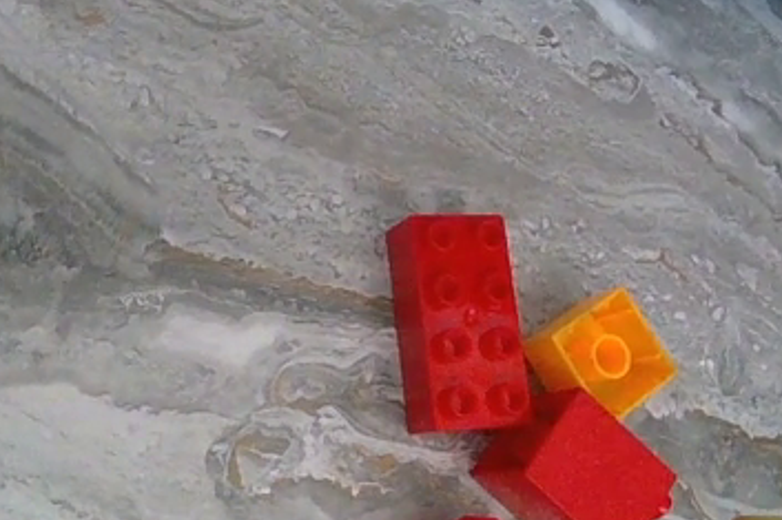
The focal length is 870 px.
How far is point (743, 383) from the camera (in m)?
0.30
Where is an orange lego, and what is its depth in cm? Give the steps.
Location: (599, 348)
Edge pixels: (554, 390), (651, 327)
Apparent span = √((651 - 554)² + (390 - 327)²) = 116 px
Physical span ≈ 3.7 cm
Distance = focal length · physical span / apparent span = 870 · 3.7 / 116 = 27.8 cm
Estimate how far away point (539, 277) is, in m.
0.29
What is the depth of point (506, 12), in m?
0.31
